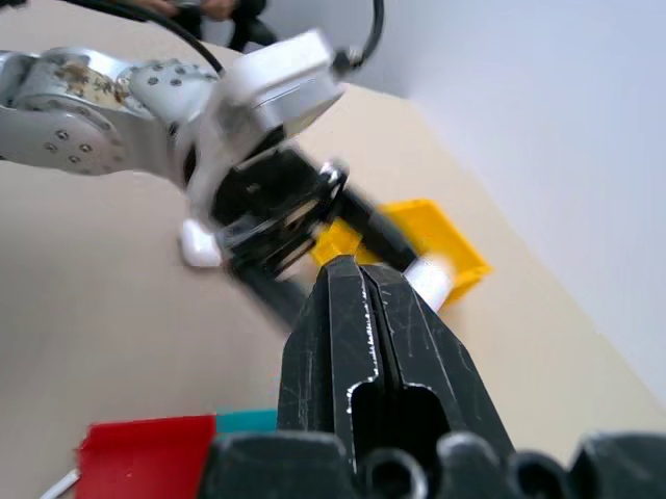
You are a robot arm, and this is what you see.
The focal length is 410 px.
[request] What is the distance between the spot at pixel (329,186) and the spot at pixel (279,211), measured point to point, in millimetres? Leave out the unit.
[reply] 31
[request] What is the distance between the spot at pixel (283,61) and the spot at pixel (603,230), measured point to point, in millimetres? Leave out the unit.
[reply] 637
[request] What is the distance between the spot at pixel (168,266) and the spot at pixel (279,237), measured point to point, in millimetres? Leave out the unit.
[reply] 195
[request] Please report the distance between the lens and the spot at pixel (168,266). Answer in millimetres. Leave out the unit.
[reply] 355
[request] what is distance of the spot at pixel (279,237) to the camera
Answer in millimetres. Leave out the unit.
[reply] 199
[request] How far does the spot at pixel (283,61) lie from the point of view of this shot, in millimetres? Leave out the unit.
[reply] 143
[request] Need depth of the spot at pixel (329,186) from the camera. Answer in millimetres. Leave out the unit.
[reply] 205
